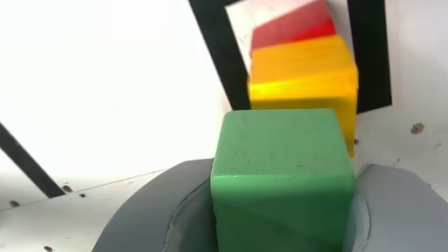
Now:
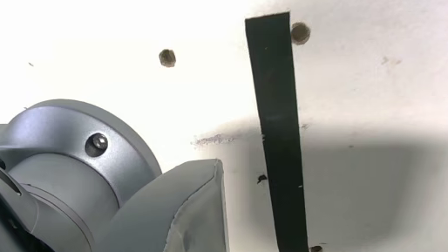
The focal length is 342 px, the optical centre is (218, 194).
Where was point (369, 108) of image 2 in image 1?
[9, 78]
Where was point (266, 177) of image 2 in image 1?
out of view
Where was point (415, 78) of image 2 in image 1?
[16, 51]
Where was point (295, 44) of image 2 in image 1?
out of view
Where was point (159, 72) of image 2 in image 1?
out of view
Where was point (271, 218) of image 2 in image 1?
[20, 171]
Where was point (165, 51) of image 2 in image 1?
out of view
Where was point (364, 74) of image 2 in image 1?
out of view
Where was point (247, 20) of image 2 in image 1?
out of view
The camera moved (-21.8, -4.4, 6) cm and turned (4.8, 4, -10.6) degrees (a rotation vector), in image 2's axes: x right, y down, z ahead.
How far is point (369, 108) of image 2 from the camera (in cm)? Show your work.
In image 1: (9, 78)
Lens distortion: small
With the camera's turn undone = (9, 78) rotated by (-4.8, -4, 10.6) degrees = (5, 66)
Disparity in x = 5 − 369 = -364 px
Pixels from centre = 5 − 218 = -213 px
Depth = (focal length × move right − pixels from centre × move ahead) ÷ disparity = (342 × (-21.8) − (-213) × 6) ÷ (-364) = (-7455.6 − (-1278)) ÷ (-364) = -6177.6 ÷ (-364) = 17.0 cm
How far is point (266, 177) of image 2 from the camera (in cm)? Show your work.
In image 1: out of view, so can't triangulate
Depth ≈ 20.0 cm
